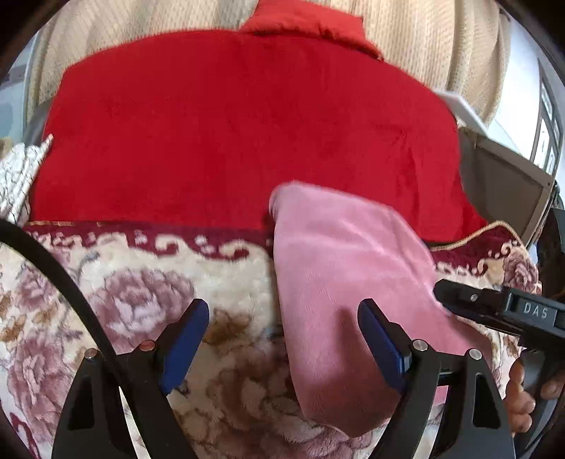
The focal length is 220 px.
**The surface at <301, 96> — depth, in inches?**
Somewhere near 15.0 inches.

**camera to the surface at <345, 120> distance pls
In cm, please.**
I'd say 39.9 centimetres.

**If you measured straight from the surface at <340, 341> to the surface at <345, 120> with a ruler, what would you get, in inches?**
~17.3 inches

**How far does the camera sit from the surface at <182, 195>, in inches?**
The camera is 13.9 inches from the surface at <182, 195>.

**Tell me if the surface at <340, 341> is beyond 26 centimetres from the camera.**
no

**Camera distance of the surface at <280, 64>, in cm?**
Roughly 36.7 centimetres from the viewpoint.

